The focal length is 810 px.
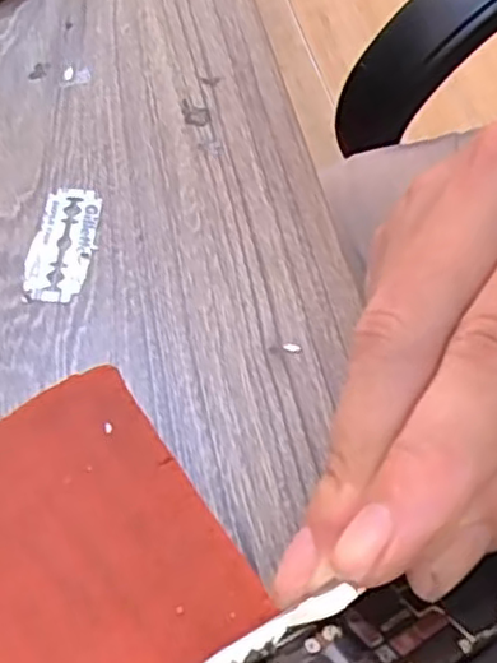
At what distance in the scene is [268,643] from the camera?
6.47 inches

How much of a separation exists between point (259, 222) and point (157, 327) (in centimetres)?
4.9

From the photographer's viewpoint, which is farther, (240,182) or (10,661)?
(240,182)

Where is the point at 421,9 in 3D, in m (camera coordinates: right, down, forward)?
(0.103, -0.190, 0.463)

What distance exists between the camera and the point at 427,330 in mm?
171

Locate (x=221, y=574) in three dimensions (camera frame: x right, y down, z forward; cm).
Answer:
(-0.6, 5.1, 17.7)

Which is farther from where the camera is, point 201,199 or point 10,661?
point 201,199

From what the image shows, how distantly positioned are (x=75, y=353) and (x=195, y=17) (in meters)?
0.146

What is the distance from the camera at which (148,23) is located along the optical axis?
302 millimetres

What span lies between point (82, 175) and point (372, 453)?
0.152 metres

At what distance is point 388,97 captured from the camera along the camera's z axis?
466 millimetres

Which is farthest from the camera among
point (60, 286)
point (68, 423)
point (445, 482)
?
point (60, 286)

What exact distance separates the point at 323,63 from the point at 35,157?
111.9cm

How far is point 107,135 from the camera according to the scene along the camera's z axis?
0.279 meters

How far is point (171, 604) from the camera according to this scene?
175mm

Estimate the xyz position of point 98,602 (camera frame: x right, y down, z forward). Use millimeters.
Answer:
(-31, 56, 175)

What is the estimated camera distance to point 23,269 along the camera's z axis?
0.255 m

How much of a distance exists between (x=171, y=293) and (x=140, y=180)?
4.5 centimetres

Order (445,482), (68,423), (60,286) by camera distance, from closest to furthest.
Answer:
1. (445,482)
2. (68,423)
3. (60,286)

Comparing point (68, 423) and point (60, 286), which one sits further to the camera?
point (60, 286)

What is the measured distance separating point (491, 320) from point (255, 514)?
89 mm

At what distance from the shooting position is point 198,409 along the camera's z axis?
0.777ft

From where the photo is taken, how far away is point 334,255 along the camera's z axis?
0.258 m
